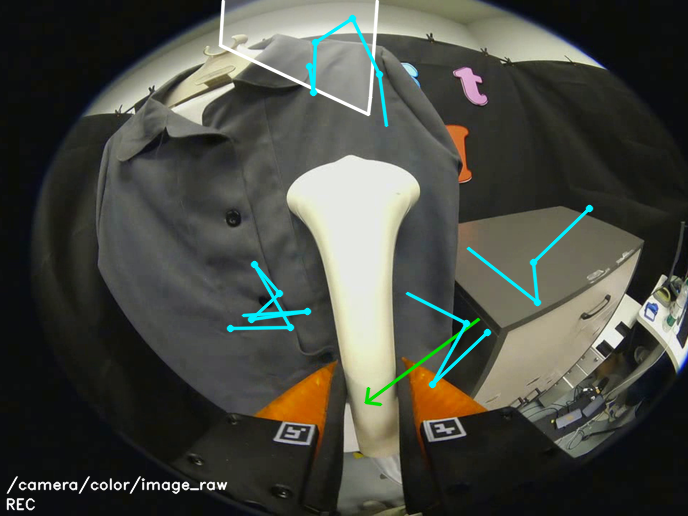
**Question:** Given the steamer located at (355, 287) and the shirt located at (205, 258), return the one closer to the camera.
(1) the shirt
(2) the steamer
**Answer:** (2)

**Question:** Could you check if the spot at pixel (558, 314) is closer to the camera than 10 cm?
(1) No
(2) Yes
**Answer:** (1)

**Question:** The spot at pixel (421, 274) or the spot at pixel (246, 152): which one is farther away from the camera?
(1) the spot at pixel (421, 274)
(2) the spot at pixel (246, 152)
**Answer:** (1)

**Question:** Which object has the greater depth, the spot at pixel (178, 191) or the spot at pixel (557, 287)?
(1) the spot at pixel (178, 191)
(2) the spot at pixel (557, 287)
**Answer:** (2)

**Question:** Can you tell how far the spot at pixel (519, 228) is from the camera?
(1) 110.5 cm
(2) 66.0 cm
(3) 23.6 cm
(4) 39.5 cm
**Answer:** (4)

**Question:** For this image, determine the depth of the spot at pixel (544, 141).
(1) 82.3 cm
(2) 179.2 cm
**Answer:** (1)

